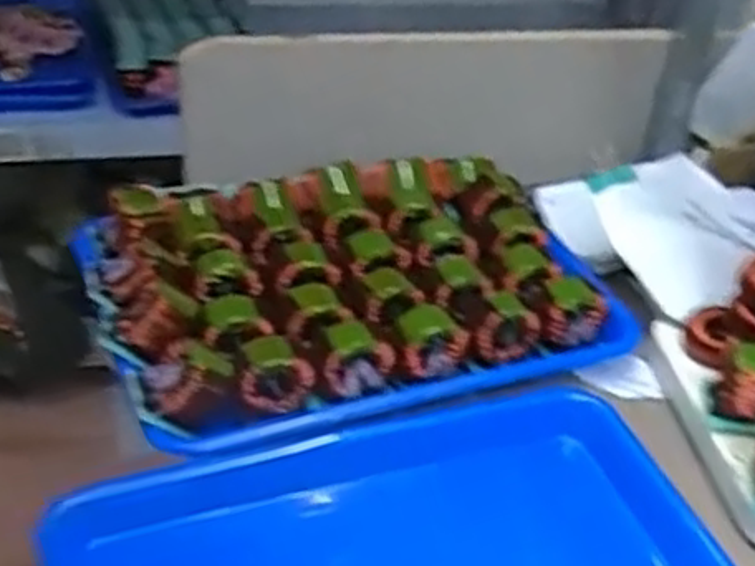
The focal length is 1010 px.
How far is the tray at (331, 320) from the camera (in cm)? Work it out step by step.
Endpoints: (120, 378), (617, 299)
True size ≈ 34.2 cm
Size in pixels = √((617 − 120)² + (378 − 299)²) = 503 px
Distance from the camera = focal length × true size ÷ size in pixels = 1010 × 34.2 ÷ 503 = 68.7 cm
